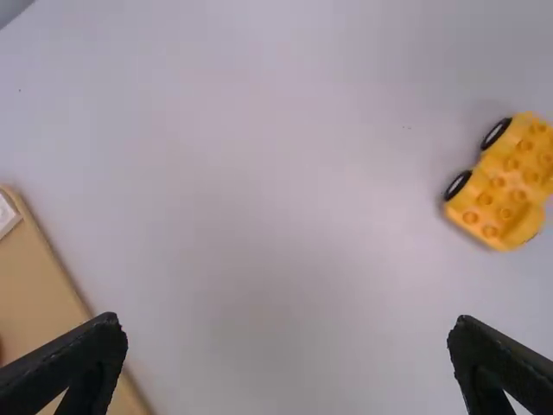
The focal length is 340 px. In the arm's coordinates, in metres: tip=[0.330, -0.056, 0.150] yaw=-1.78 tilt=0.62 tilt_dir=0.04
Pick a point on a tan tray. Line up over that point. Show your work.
Tan tray: pixel (34, 298)
Going straight down, the gripper lands at: (323, 284)
Offset right in the picture: about -0.257 m
Offset up in the picture: about -0.014 m
Picture right, in the arm's axes = (cos(yaw), sin(yaw)) = (cos(-1.78), sin(-1.78)) = (-0.208, -0.978)
Picture up, in the arm's axes = (-sin(yaw), cos(yaw)) = (0.978, -0.208)
Move = offset right * picture right + offset up * picture up = -0.257 * (-0.208, -0.978) + (-0.014) * (0.978, -0.208) = (0.040, 0.254) m
New position = tip + move = (0.330, -0.056) + (0.040, 0.254) = (0.370, 0.198) m
Distance to move = sqrt(0.040^2 + 0.254^2) = 0.257 m
Lined up to begin with (within 0.02 m)? 0.257 >= 0.02, so no
